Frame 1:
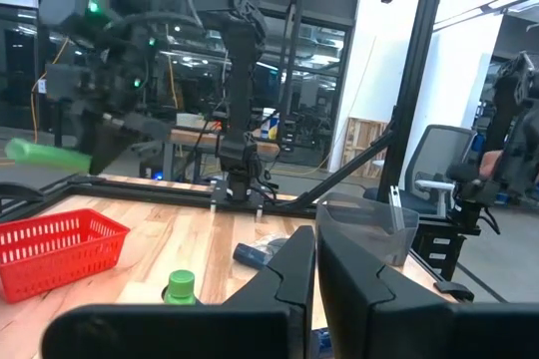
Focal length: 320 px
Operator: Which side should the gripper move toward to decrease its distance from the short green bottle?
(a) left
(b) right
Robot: a
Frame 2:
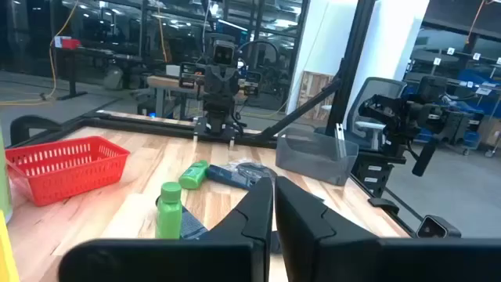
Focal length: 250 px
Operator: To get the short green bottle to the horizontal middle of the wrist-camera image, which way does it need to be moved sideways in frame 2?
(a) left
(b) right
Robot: b
